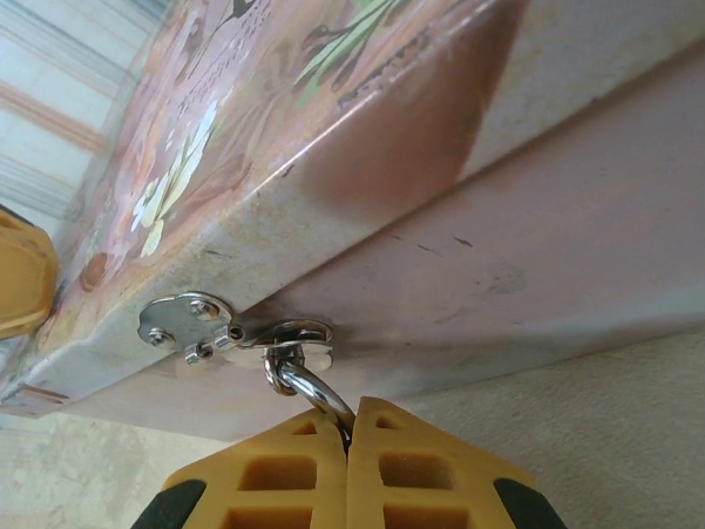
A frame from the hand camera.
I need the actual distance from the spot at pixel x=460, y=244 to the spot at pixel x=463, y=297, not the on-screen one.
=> approximately 0.016 metres
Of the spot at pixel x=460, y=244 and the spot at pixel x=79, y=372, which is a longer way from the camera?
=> the spot at pixel x=79, y=372
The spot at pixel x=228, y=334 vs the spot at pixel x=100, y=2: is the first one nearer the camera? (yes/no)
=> yes
